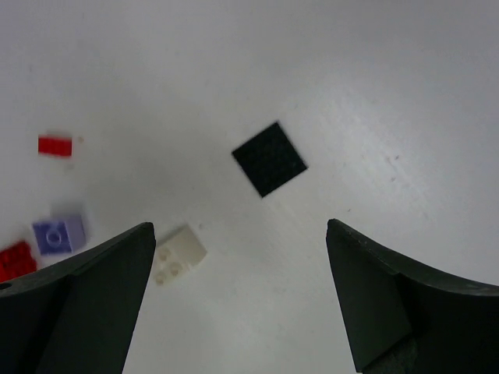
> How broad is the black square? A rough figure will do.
Around 5 cm.
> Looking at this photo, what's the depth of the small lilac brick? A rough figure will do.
Around 26 cm.
